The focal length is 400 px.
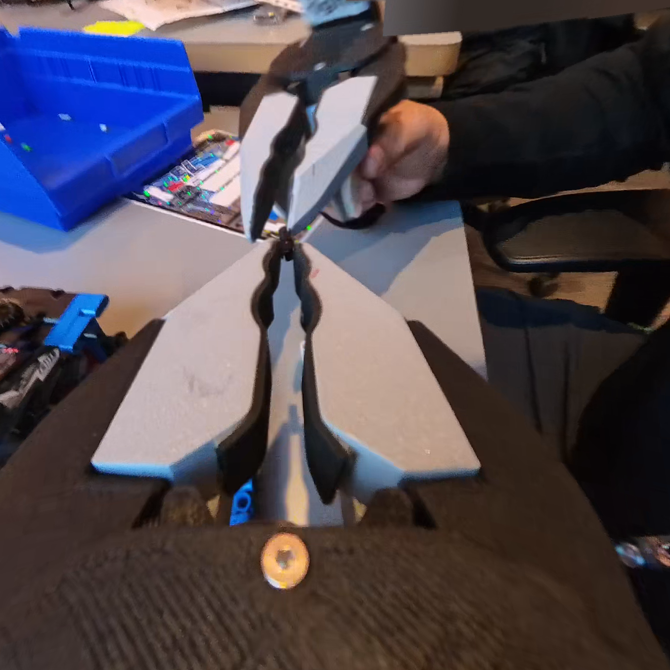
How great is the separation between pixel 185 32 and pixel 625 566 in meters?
0.630

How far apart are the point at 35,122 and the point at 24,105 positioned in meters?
0.035

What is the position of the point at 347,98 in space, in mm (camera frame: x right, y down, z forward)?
(6, -120, 188)

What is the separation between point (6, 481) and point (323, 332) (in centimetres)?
6.3

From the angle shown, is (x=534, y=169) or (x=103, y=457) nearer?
(x=103, y=457)

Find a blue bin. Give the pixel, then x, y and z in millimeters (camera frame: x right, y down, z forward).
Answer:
[20, 116], at (-417, -289, 449)

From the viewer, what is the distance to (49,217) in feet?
0.977

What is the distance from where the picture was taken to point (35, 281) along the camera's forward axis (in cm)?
27.7

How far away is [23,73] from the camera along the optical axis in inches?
16.92

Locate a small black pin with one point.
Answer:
(285, 247)

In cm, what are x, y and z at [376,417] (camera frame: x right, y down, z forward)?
(0.7, 1.4, 7.6)

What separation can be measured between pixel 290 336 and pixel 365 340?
168mm

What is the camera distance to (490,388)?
8.4 cm

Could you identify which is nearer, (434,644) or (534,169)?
(434,644)

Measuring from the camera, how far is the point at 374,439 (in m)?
0.073

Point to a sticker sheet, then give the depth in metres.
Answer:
(200, 173), 0.378 metres

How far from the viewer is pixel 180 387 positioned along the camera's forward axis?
0.252ft

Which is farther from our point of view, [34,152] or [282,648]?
[34,152]

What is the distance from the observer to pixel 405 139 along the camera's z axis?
243 millimetres

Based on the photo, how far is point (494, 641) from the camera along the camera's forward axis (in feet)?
0.166
